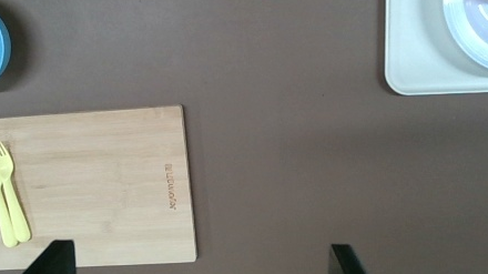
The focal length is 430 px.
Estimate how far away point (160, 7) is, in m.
0.602
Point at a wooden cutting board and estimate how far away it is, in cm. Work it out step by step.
Position in the image: (101, 178)
Opposite edges: (72, 113), (83, 265)
Apparent size = √((83 − 72)² + (265 − 113)²) = 152 px
True size ≈ 23.8 cm
Depth = focal length × true size ÷ apparent size = 430 × 23.8 ÷ 152 = 67.3 cm
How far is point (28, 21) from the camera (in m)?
0.613
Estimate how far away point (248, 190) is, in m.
0.639
